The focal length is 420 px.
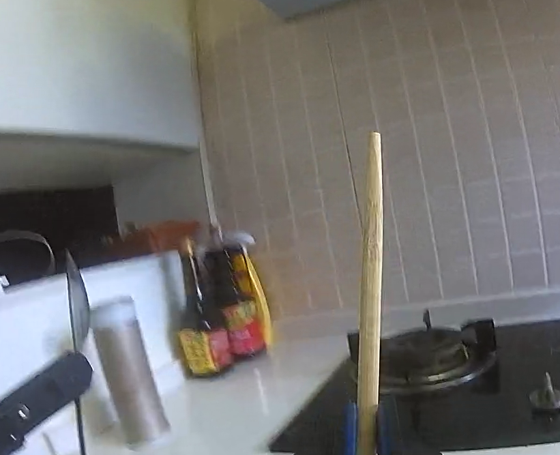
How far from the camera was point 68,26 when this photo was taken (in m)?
0.689

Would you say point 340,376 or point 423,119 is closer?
point 340,376

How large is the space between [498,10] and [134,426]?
1.018 meters

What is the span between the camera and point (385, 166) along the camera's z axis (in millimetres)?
864

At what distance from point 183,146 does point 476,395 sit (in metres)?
0.825

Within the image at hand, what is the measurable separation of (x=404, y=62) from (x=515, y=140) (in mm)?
287

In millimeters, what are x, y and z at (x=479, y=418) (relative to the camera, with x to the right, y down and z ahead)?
(212, 203, 381)

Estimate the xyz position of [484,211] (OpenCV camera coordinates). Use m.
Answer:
(0.405, -0.045, 0.776)

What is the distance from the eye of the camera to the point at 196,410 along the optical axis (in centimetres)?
61.9

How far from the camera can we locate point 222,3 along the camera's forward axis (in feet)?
3.391

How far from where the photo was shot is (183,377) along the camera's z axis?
0.805m

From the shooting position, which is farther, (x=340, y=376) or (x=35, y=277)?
(x=35, y=277)

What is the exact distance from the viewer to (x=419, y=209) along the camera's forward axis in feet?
2.742

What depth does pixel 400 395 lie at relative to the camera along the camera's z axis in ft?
1.634

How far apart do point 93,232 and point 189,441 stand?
2.418 ft

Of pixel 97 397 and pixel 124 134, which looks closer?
pixel 97 397

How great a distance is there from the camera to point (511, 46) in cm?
73.2

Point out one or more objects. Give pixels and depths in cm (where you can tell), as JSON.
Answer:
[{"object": "steel flask", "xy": [130, 374], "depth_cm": 51.4}, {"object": "white counter", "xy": [232, 415], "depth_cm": 56.5}, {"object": "wooden chopstick", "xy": [370, 279], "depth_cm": 13.5}, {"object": "spoon", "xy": [77, 299]}]
